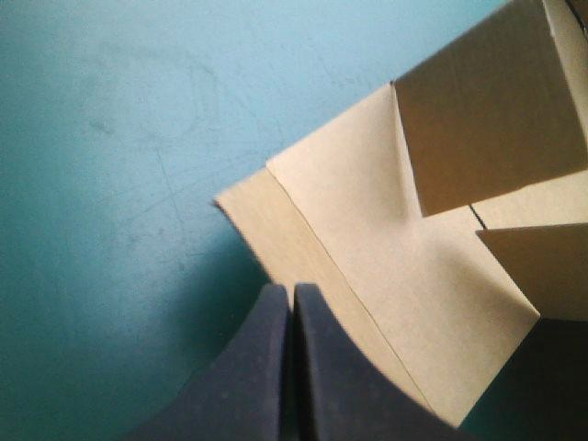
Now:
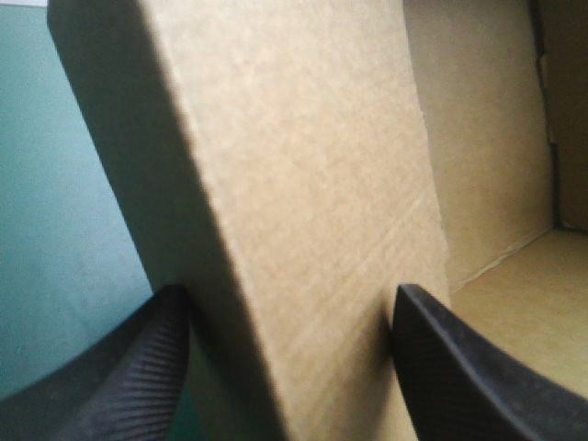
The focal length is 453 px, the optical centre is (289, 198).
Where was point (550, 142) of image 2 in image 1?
out of view
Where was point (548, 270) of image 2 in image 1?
out of view
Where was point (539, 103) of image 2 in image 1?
out of view
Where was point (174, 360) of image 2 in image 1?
on the gripper
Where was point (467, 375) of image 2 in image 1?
on the gripper
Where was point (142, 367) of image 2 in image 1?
on the gripper
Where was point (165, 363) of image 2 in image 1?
on the gripper
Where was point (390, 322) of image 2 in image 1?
on the gripper
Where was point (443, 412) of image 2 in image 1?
on the gripper
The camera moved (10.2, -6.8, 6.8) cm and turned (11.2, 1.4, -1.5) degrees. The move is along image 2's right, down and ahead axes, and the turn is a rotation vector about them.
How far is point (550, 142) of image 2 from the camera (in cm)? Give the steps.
Same point in image 1: out of view, so can't triangulate
Depth by eye ≈ 30.8 cm
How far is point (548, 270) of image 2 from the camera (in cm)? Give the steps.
Same point in image 1: out of view, so can't triangulate
Depth by eye ≈ 26.9 cm
